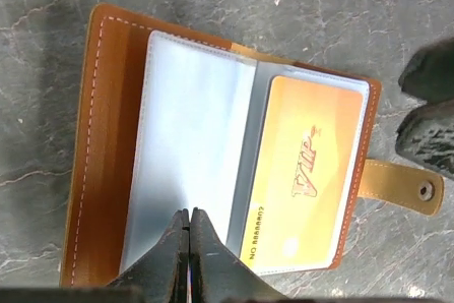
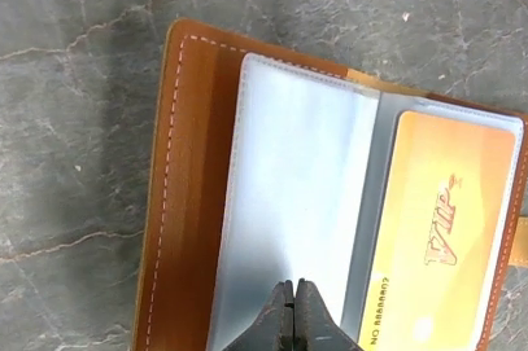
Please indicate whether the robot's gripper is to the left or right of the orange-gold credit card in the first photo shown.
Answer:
Left.
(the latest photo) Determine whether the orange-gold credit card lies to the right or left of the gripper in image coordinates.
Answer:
Right.
